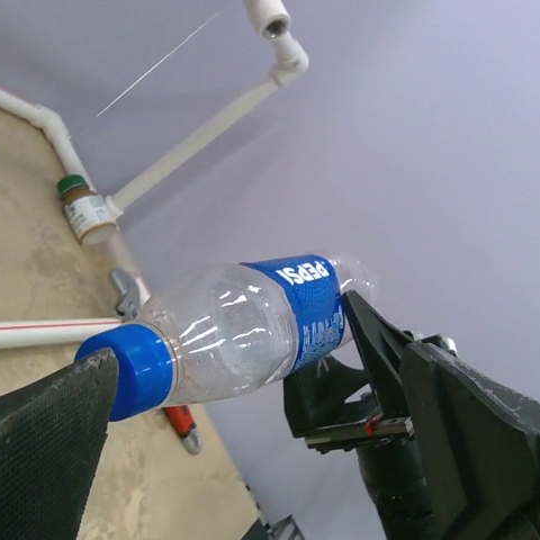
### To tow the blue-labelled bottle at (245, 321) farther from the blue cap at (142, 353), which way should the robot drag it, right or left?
Right.

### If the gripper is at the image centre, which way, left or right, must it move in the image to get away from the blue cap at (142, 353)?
Right.

